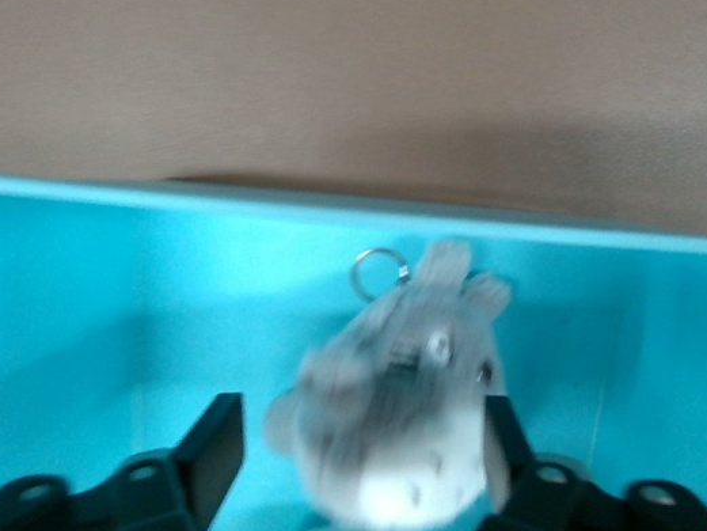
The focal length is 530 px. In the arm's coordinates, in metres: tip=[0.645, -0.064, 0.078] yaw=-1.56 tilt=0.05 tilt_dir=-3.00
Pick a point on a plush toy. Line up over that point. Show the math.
Plush toy: at (405, 435)
Where the gripper would land: (362, 434)
Error right in the image ≈ 0.013 m
Error up in the image ≈ 0.003 m
Image right, in the arm's axes = (cos(yaw), sin(yaw)) = (cos(-1.56), sin(-1.56)) = (0.011, -1.000)
Image up, in the arm's axes = (-sin(yaw), cos(yaw)) = (1.000, 0.011)
Move = error right · image right + error up · image up = 0.013 · (0.011, -1.000) + 0.003 · (1.000, 0.011) = (0.003, -0.013) m
Target = tip + move = (0.645, -0.064) + (0.003, -0.013) = (0.648, -0.077) m
Length of the move = √(0.003² + (-0.013)²) = 0.013 m
Lined up already (within 0.02 m)? 0.013 < 0.02, so yes
